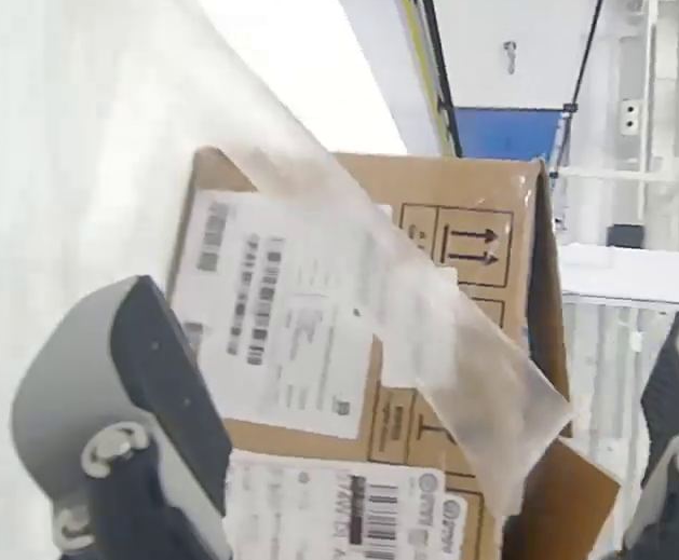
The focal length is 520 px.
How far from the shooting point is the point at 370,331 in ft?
0.71

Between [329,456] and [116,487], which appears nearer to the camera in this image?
[116,487]

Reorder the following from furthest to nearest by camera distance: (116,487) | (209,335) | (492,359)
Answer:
(209,335)
(492,359)
(116,487)

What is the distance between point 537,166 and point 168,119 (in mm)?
163

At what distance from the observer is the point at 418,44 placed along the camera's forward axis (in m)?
3.34

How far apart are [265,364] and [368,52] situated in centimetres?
251.3

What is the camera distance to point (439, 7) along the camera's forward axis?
3026mm

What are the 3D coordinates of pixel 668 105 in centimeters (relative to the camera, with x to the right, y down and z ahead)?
(409.6, -221.7, 591.5)

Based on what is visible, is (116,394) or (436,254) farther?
(436,254)

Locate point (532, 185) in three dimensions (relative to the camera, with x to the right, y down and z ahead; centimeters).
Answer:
(8.0, -4.0, 20.7)

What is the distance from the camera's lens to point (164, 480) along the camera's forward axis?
80 millimetres

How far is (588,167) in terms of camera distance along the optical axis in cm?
630.3

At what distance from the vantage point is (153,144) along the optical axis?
23.6 centimetres

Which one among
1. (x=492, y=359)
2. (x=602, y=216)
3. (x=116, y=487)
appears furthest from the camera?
(x=602, y=216)

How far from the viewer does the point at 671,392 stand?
0.300 ft

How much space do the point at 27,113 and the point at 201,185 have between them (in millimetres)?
85

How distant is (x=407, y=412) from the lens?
20.5 cm

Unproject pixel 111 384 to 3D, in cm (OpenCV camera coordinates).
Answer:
(-3.6, 1.7, 8.8)

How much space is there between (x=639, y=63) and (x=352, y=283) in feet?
24.16

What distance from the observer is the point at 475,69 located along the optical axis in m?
3.55

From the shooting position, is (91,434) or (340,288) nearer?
(91,434)

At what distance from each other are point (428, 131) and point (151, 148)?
399.0 centimetres
